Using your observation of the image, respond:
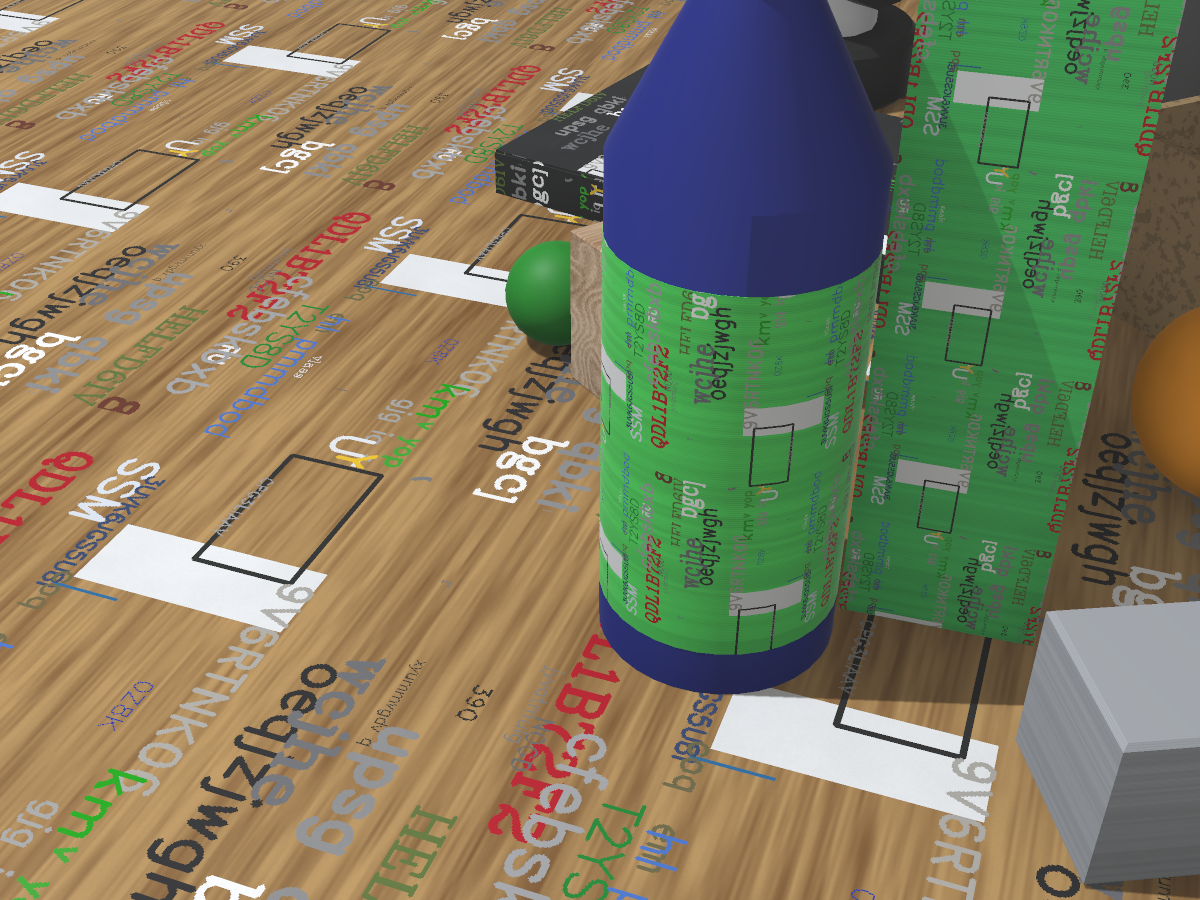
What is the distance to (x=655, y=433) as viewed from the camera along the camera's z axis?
0.36 m

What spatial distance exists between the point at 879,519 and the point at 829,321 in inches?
3.50

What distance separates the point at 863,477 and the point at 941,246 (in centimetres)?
7.4

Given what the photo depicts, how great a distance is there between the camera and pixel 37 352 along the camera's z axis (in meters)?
0.56

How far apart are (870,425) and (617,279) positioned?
8.9cm

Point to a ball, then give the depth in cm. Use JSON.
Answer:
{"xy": [542, 293], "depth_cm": 53.6}

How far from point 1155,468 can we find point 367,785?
11.39 inches

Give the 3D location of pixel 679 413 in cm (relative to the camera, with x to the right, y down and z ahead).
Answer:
(2.0, -0.9, 35.7)

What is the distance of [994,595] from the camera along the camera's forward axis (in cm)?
41.6

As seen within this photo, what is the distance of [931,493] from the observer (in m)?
0.40

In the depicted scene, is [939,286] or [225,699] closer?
[939,286]

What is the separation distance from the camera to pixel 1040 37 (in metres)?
0.33

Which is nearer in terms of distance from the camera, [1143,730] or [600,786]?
[1143,730]

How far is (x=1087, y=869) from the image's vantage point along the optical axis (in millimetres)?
348

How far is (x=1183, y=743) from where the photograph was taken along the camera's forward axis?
32.7cm

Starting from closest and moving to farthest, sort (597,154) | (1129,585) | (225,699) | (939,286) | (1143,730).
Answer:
(1143,730) → (939,286) → (225,699) → (1129,585) → (597,154)

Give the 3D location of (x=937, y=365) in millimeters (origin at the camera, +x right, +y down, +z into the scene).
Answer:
(89, -22, 381)

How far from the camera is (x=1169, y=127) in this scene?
575 millimetres
